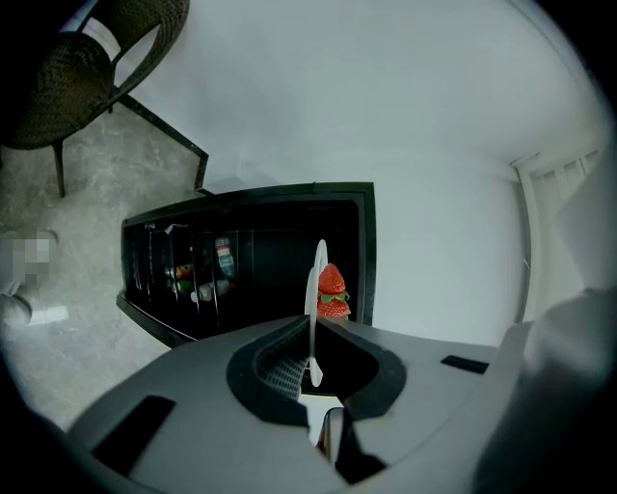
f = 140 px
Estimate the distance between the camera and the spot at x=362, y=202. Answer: 24.6 centimetres
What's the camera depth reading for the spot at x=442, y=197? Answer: 67.5 centimetres
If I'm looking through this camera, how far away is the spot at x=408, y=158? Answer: 69.3 centimetres
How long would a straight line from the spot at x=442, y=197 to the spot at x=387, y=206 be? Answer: 38.2 centimetres
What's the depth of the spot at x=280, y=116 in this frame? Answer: 61.3 centimetres
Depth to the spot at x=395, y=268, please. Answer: 74.4 centimetres
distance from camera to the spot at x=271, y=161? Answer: 83.0 centimetres
